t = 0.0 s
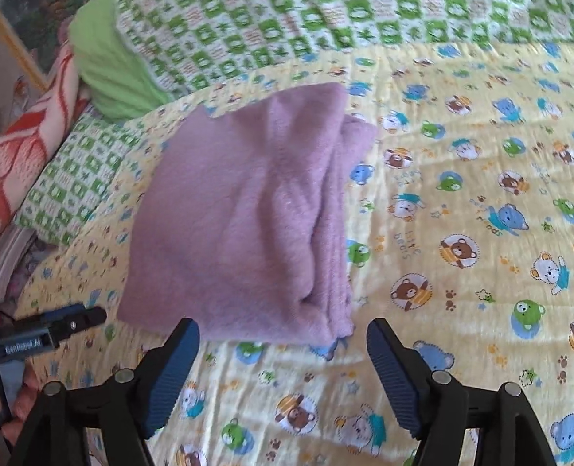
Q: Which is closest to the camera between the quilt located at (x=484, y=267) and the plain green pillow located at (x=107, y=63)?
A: The quilt
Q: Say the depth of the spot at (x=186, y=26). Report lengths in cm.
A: Roughly 38.1 centimeters
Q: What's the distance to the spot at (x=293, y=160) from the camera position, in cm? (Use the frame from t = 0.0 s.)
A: Roughly 21.3 centimeters
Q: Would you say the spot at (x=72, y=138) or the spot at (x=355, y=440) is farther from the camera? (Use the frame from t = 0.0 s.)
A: The spot at (x=72, y=138)
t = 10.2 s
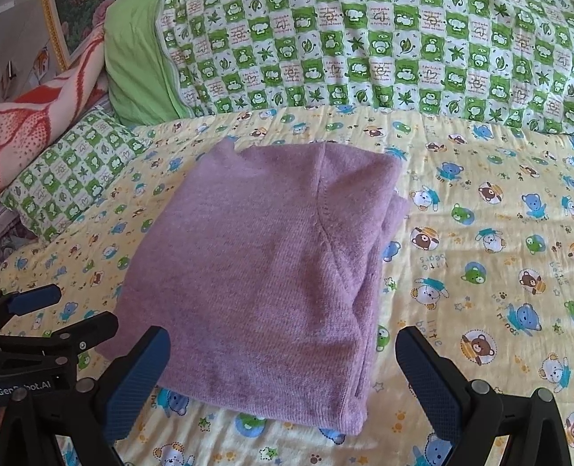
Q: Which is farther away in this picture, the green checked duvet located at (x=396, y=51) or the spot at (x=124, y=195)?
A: The spot at (x=124, y=195)
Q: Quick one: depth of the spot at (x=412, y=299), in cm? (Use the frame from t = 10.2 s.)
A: Roughly 21.7 centimeters
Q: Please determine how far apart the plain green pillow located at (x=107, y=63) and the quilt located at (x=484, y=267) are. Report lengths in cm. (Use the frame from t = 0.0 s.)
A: Roughly 80.2 centimeters
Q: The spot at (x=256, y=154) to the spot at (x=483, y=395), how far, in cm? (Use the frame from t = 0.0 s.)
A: Roughly 24.8 centimeters
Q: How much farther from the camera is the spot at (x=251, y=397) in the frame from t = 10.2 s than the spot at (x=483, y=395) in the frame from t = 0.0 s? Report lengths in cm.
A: 8.6 centimeters
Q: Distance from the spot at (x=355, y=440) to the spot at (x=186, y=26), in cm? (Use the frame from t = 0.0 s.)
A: Roughly 62.5 centimeters
